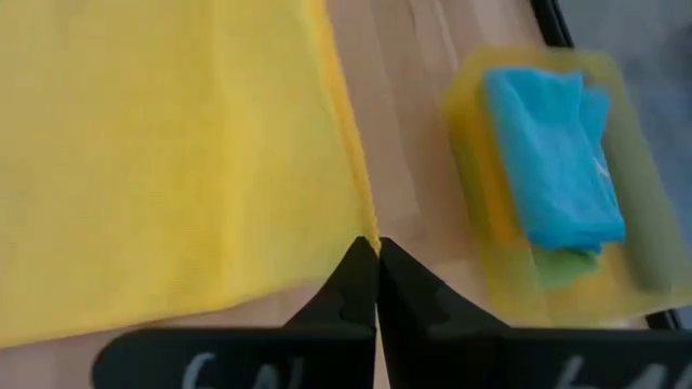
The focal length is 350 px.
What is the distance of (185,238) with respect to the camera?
0.238 meters

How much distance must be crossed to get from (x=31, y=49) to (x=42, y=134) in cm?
6.5

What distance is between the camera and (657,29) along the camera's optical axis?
2.105 metres

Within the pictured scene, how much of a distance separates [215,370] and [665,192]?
44.5cm

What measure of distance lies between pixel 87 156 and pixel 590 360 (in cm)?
28.6

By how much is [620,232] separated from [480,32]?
0.859ft

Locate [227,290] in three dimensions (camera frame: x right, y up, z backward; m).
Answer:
(-0.080, -0.064, -0.238)

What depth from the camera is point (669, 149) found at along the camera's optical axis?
1.856 m

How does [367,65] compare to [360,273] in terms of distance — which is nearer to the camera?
[360,273]

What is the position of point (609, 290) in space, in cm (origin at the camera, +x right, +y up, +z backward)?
(24.8, -8.9, -32.7)

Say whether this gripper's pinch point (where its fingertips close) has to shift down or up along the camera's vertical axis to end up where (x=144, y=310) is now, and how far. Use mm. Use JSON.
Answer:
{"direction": "down", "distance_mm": 55}

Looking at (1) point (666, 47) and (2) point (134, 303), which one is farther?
(1) point (666, 47)

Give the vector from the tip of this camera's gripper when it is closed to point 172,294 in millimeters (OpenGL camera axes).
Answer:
(-123, -46, -119)

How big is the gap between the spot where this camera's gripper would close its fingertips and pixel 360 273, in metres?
0.032

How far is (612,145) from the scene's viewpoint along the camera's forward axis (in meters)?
0.365

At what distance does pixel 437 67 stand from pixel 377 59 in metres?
0.068

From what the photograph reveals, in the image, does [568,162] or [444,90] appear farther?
[444,90]

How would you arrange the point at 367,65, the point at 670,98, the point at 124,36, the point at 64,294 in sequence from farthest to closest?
the point at 670,98 → the point at 367,65 → the point at 124,36 → the point at 64,294

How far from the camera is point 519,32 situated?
0.427 m

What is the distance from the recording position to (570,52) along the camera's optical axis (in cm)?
35.9

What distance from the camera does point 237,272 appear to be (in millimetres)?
239

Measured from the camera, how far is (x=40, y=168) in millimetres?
227

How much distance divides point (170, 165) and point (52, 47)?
0.120m

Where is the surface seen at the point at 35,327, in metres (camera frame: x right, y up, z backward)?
(-0.186, -0.079, -0.209)

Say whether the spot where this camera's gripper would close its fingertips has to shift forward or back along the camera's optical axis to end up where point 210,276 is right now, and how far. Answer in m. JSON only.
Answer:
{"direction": "forward", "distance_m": 0.128}

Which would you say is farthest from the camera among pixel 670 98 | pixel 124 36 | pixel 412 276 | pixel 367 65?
pixel 670 98

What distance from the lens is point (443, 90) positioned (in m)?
0.368
